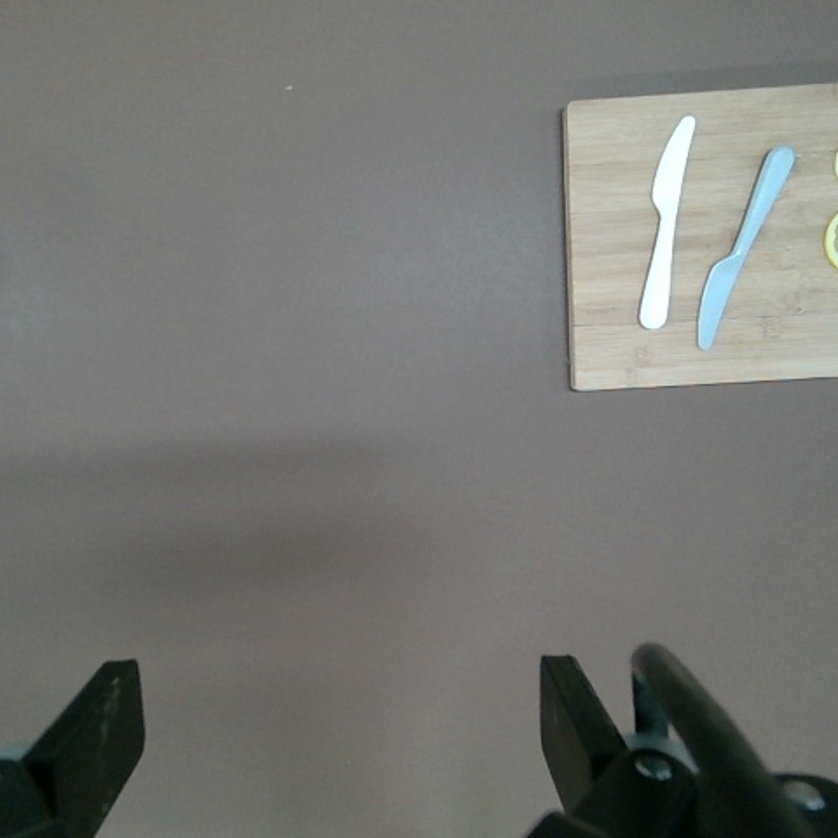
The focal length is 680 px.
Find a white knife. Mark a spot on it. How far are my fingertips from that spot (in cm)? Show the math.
Where the fingertips would meet: at (340, 667), depth ≈ 16.4 cm
White knife: at (673, 161), depth ≈ 55.0 cm
Forward = object depth - fingertip depth = 55.0 - 16.4 = 38.6 cm
Right of the fingertips ≈ 24.7 cm
Down from the fingertips ≈ -27.3 cm
Total distance = √(forward² + right² + down²) = √(38.6² + 24.7² + (-27.3)²) = 53.3 cm
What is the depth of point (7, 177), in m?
0.58
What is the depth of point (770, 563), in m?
0.60
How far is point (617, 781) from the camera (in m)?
0.10
